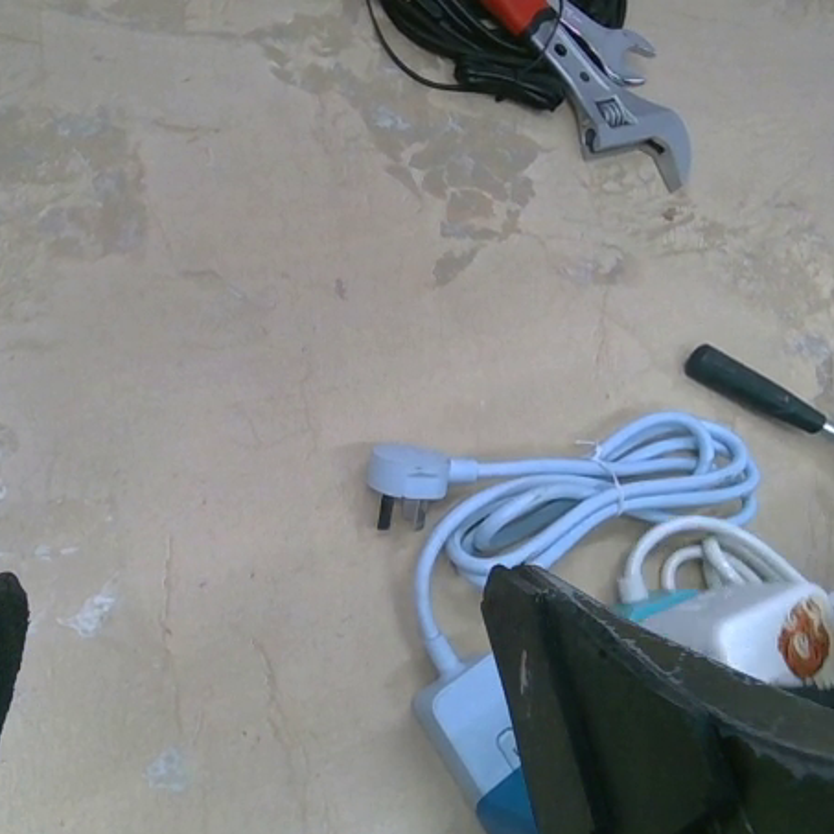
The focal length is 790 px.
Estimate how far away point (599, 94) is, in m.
0.45
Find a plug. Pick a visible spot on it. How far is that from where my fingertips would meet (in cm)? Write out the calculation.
Where the fingertips would meet: at (269, 579), depth ≈ 14.8 cm
Plug: at (411, 470), depth ≈ 34.6 cm
Forward = object depth - fingertip depth = 34.6 - 14.8 = 19.8 cm
Right of the fingertips ≈ 5.1 cm
Down from the fingertips ≈ -1.5 cm
Straight-line distance = sqrt(forward^2 + right^2 + down^2) = sqrt(19.8^2 + 5.1^2 + (-1.5)^2) = 20.5 cm
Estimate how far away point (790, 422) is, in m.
0.43
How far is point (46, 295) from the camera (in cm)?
35.3
